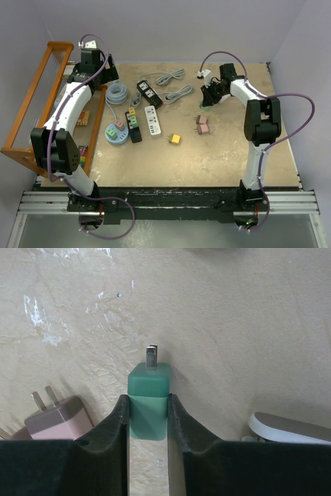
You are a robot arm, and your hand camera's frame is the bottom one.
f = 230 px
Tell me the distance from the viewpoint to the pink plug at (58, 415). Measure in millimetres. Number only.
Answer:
163
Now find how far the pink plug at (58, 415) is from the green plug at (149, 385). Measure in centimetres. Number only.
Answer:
8.1
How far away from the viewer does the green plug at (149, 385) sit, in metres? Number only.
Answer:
0.132
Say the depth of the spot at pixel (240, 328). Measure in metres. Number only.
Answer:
0.168
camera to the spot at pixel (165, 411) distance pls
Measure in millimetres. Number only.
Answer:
135
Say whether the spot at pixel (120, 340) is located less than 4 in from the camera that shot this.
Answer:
No
